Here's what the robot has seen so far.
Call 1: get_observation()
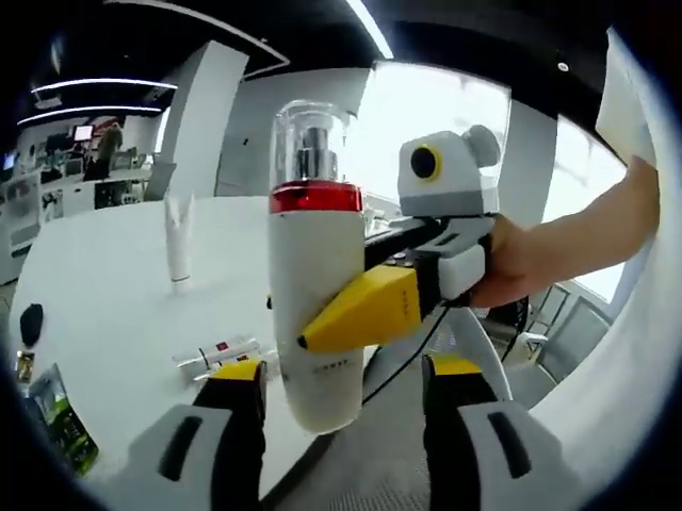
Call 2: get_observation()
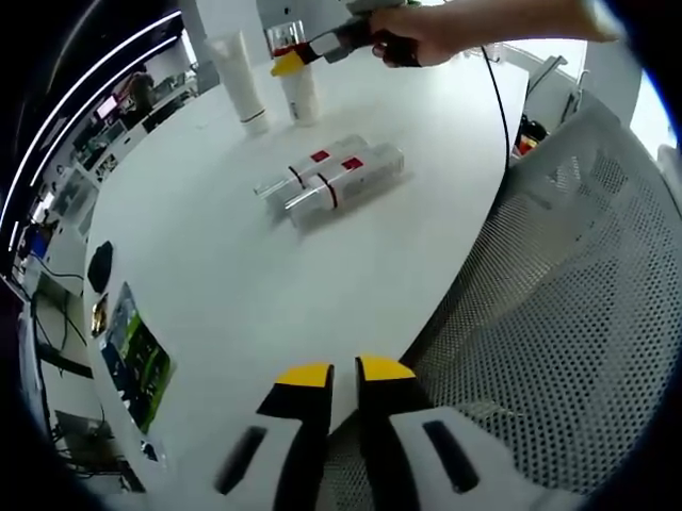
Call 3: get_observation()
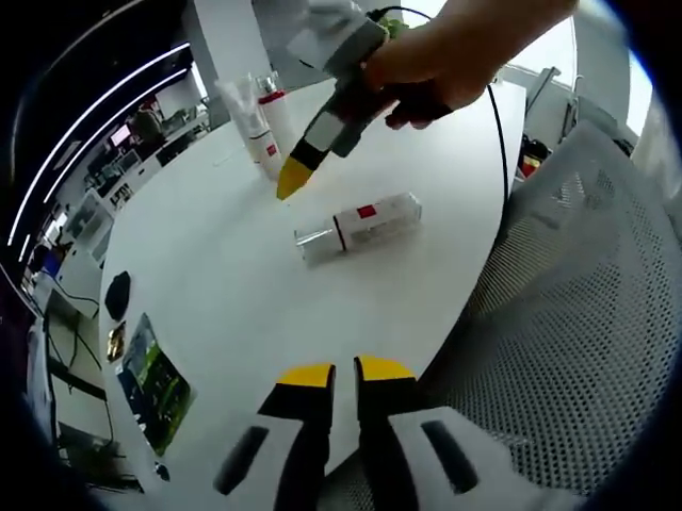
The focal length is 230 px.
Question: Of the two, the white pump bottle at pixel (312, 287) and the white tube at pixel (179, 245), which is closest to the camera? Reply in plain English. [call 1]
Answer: Of the two, the white pump bottle at pixel (312, 287) and the white tube at pixel (179, 245), the one nearest the camera is the white pump bottle.

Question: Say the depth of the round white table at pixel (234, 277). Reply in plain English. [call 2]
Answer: Seen from the camera, the round white table at pixel (234, 277) lies at a depth of 182mm.

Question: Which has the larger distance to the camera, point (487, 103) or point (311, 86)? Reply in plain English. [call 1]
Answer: Of point (487, 103) and point (311, 86), the more distant from the viewpoint is point (311, 86).

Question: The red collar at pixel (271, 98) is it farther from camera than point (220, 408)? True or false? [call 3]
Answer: True.

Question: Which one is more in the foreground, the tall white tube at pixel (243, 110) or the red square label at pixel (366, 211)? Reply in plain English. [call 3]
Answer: Looking at the tall white tube at pixel (243, 110) and the red square label at pixel (366, 211), what sits nearer the lens is the red square label.

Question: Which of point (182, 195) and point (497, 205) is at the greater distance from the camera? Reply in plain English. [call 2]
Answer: Between point (182, 195) and point (497, 205), the object deeper in the scene is point (182, 195).

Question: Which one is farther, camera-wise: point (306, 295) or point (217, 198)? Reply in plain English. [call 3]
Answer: Of point (306, 295) and point (217, 198), the one with the larger depth is point (217, 198).

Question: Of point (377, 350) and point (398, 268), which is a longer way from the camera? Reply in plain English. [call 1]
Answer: Between point (377, 350) and point (398, 268), the greater distance from the camera belongs to point (377, 350).

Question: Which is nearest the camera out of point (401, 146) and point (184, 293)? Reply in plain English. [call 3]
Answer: Of point (401, 146) and point (184, 293), the shallower in depth is point (184, 293).

